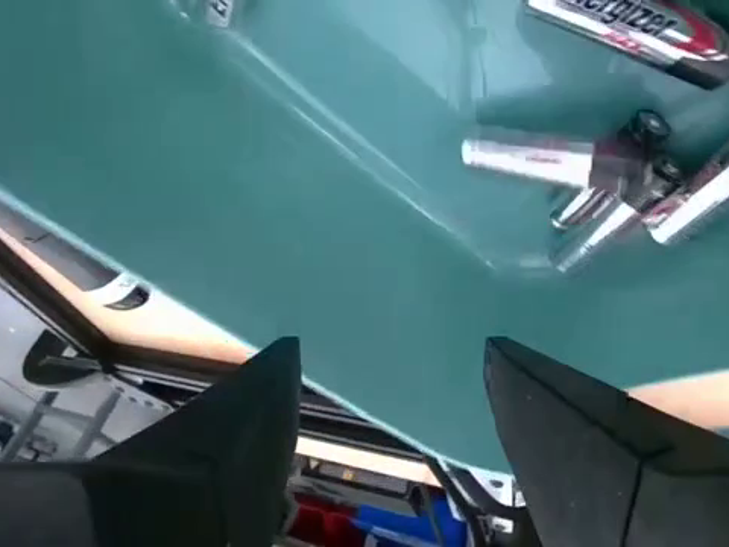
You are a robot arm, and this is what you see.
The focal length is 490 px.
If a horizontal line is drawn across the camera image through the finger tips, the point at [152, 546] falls below it.
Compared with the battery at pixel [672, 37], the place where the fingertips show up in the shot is lower.
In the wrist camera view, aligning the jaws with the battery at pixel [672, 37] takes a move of 5.8 centimeters to the right and 6.8 centimeters up.
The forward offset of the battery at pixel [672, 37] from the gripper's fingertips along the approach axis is 2.0 centimeters.
